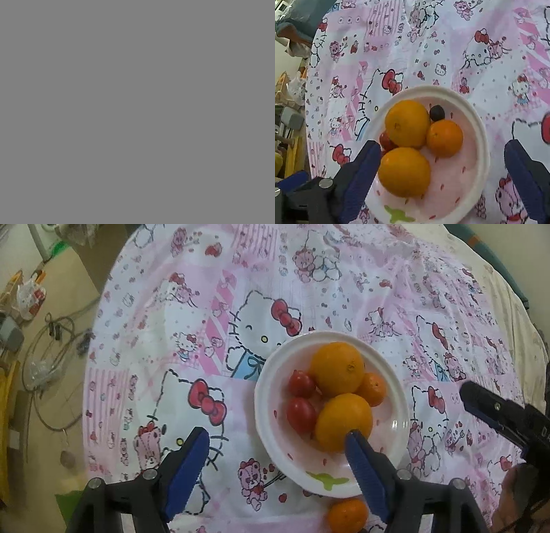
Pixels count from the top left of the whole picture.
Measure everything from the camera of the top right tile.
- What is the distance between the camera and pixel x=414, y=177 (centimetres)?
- around 21.5 centimetres
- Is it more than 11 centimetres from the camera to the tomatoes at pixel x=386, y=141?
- yep
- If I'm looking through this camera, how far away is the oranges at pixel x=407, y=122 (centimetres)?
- around 23.6 centimetres
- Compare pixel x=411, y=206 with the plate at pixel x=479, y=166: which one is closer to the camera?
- the plate at pixel x=479, y=166
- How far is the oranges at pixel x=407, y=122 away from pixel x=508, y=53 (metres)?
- around 0.155 metres
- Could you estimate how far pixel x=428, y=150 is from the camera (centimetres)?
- around 26.0 centimetres
